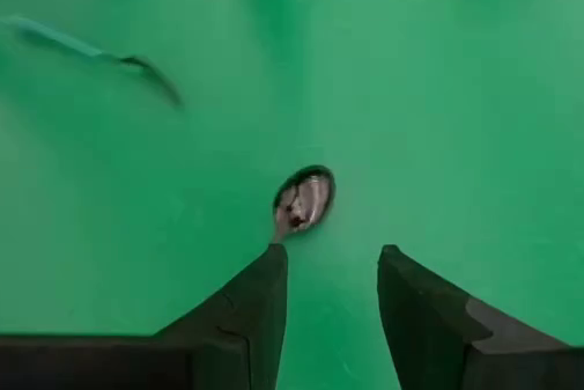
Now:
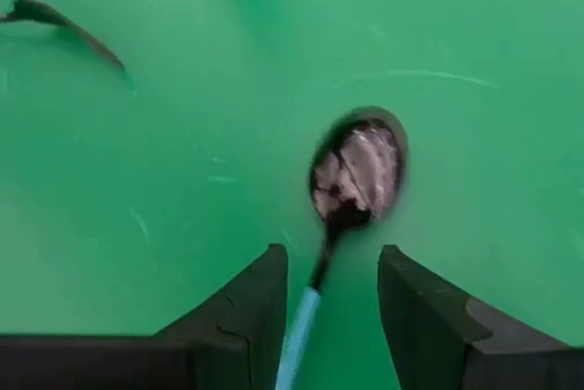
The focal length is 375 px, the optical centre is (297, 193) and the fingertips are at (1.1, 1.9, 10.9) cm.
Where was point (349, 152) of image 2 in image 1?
[303, 187]
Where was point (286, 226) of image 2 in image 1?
[256, 227]
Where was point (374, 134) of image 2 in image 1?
[321, 179]
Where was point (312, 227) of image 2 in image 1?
[272, 230]
